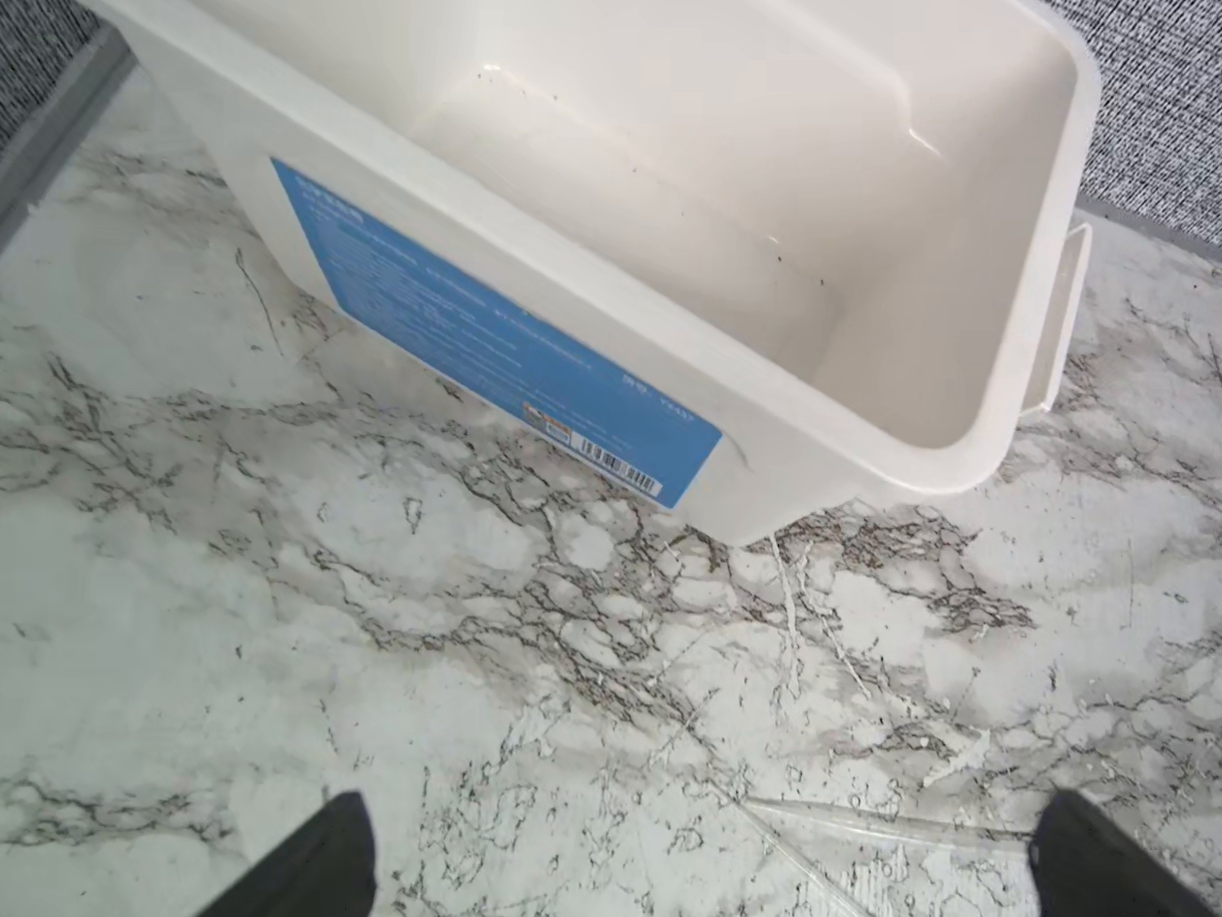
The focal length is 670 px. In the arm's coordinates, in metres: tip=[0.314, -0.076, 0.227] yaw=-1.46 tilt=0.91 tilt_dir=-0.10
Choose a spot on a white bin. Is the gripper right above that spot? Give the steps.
White bin: at (607, 104)
Going straight down, the gripper lands at: (556, 789)
Offset right in the picture ≈ -0.001 m
Offset up in the picture ≈ 0.349 m
Picture right, in the arm's axes = (cos(yaw), sin(yaw)) = (cos(-1.46), sin(-1.46)) = (0.111, -0.994)
Picture up, in the arm's axes = (-sin(yaw), cos(yaw)) = (0.994, 0.111)
Move = offset right · picture right + offset up · picture up = -0.001 · (0.111, -0.994) + 0.349 · (0.994, 0.111) = (0.347, 0.040) m
Goal = tip + move = (0.314, -0.076) + (0.347, 0.040) = (0.661, -0.036) m
Distance to move = √(0.347² + 0.040²) = 0.349 m
Lined up (within 0.02 m)? 0.349 ≥ 0.02, so no
